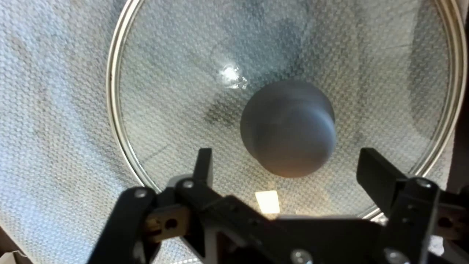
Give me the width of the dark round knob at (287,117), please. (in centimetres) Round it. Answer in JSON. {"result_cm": 5}
